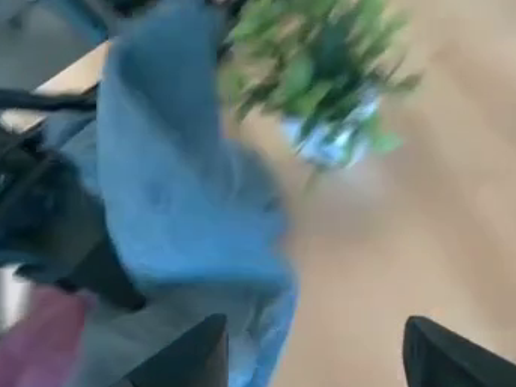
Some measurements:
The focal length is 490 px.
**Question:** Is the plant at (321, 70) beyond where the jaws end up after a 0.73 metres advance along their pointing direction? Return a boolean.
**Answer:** False

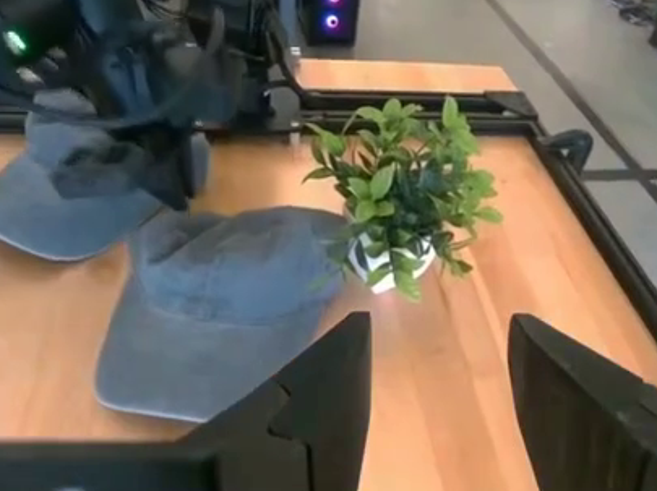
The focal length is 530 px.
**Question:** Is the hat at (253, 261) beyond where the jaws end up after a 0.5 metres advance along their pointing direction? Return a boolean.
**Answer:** False

